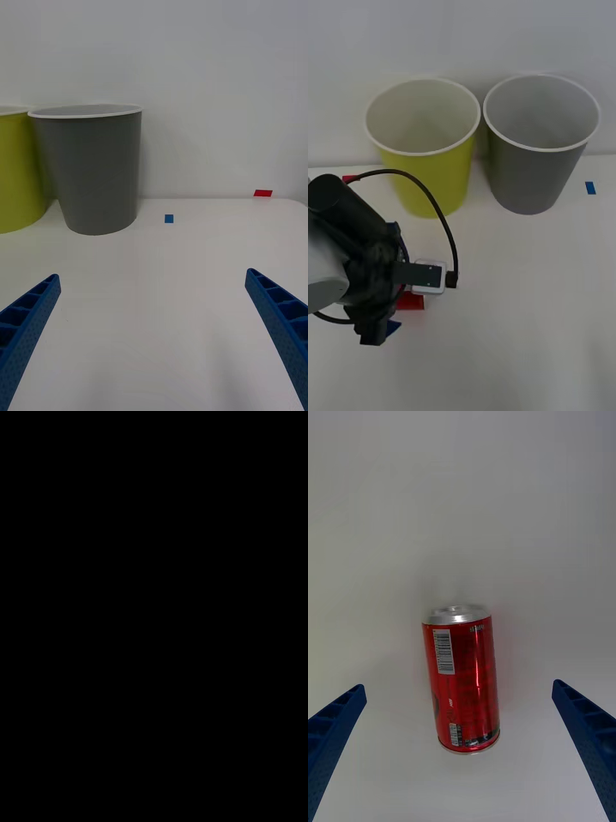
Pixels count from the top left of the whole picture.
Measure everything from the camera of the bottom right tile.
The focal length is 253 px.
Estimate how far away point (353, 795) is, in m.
0.288
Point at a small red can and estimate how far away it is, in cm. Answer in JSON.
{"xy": [463, 681], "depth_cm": 17.5}
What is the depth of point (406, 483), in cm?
20.5
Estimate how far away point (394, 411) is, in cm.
19.6
